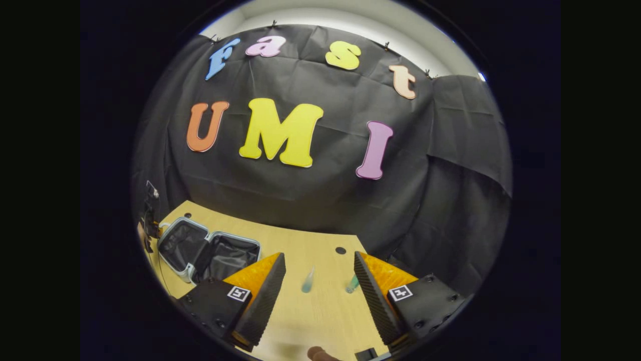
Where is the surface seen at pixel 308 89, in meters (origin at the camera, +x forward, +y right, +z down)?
(0.637, -0.044, -0.578)

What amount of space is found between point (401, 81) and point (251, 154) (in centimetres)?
94.9

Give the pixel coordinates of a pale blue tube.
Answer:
(307, 281)

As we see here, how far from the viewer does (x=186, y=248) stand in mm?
430

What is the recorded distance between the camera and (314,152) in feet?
2.42

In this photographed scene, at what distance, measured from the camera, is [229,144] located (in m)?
0.70

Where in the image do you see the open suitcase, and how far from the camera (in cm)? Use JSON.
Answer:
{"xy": [208, 250], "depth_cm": 47.2}

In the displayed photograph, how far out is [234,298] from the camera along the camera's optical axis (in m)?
0.06

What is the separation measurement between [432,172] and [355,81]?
0.77 metres

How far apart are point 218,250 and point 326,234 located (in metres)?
0.58

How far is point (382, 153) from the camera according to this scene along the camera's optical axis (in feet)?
2.48

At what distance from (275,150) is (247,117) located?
9.95 inches

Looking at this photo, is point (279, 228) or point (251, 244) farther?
point (279, 228)

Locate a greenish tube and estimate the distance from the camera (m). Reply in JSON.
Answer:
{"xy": [352, 284], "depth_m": 0.489}

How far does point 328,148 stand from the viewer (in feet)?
2.41

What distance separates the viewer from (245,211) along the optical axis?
2.668ft

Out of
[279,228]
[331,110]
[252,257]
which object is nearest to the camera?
[252,257]

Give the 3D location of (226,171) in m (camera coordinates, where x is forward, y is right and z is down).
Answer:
(0.743, -0.472, -0.143)

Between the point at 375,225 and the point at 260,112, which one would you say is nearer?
the point at 260,112

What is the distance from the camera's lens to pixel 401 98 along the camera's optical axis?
664 millimetres
